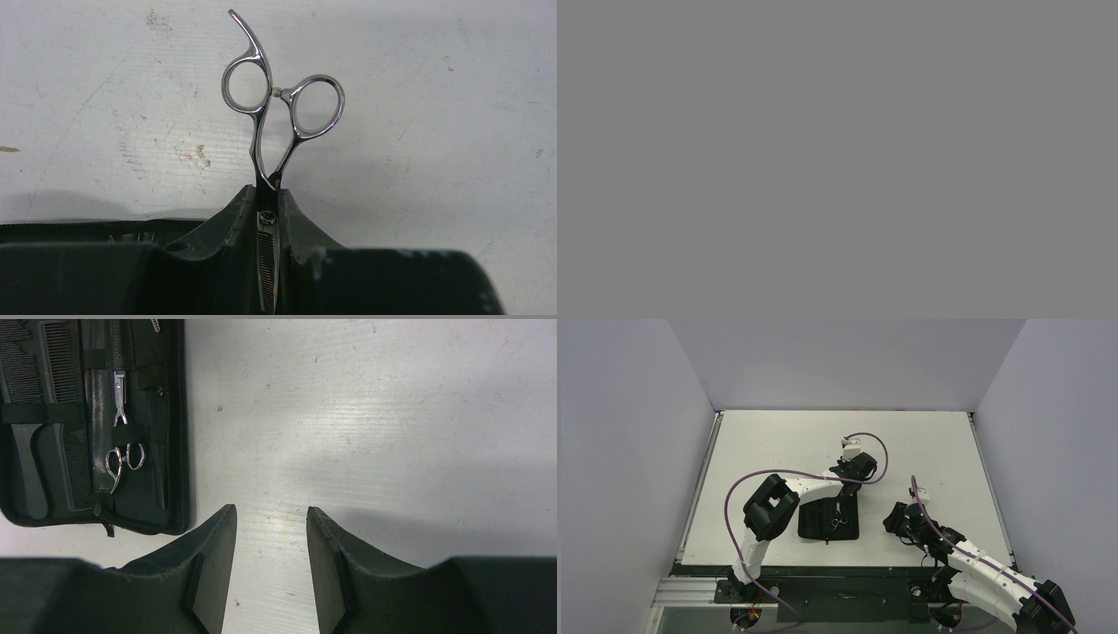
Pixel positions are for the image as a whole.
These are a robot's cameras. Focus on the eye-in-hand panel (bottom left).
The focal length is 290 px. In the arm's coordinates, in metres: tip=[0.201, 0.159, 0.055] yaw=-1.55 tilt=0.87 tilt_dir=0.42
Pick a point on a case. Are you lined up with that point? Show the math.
Case: pixel (174, 450)
Spot straight below the gripper: (305, 496)
Error right in the picture ≈ -0.107 m
Error up in the picture ≈ 0.032 m
Picture right, in the arm's axes = (cos(yaw), sin(yaw)) = (cos(-1.55), sin(-1.55)) = (0.021, -1.000)
Picture up, in the arm's axes = (-sin(yaw), cos(yaw)) = (1.000, 0.021)
Move = error right × picture right + error up × picture up = -0.107 × (0.021, -1.000) + 0.032 × (1.000, 0.021) = (0.030, 0.108) m
Target = tip + move = (0.201, 0.159) + (0.030, 0.108) = (0.231, 0.267) m
Distance to move = √(0.030² + 0.108²) = 0.112 m
Lined up (within 0.02 m)? 0.112 ≥ 0.02, so no
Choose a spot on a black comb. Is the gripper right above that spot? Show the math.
Black comb: pixel (65, 380)
Spot straight below the gripper: (305, 496)
Error right in the picture ≈ -0.234 m
Error up in the picture ≈ 0.099 m
Picture right, in the arm's axes = (cos(yaw), sin(yaw)) = (cos(-1.55), sin(-1.55)) = (0.021, -1.000)
Picture up, in the arm's axes = (-sin(yaw), cos(yaw)) = (1.000, 0.021)
Move = error right × picture right + error up × picture up = -0.234 × (0.021, -1.000) + 0.099 × (1.000, 0.021) = (0.094, 0.236) m
Target = tip + move = (0.201, 0.159) + (0.094, 0.236) = (0.295, 0.395) m
Distance to move = √(0.094² + 0.236²) = 0.254 m
Lined up (within 0.02 m)? 0.254 ≥ 0.02, so no
